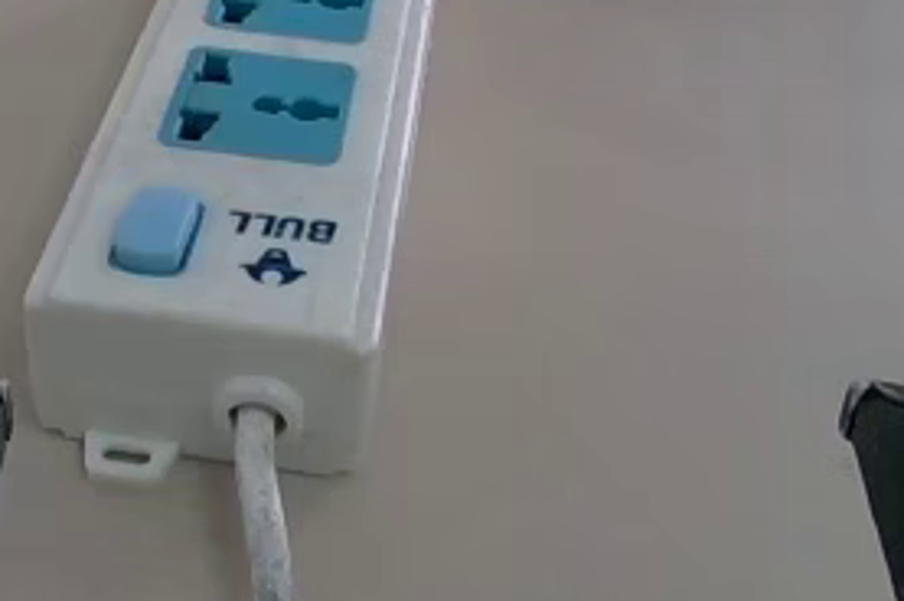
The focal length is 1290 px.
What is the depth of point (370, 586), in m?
0.205
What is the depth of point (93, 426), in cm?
21.4
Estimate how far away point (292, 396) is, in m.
0.200
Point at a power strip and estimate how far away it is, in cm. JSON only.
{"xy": [213, 276], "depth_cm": 19.9}
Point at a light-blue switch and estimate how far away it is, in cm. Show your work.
Location: (161, 223)
Edge pixels: (119, 222), (195, 241)
Span in the image = sqrt((195 - 119)^2 + (241 - 222)^2) = 78 px
Real span ≈ 1.2 cm
Distance from the camera = focal length * real span / span in the image = 1290 * 1.2 / 78 = 19.8 cm
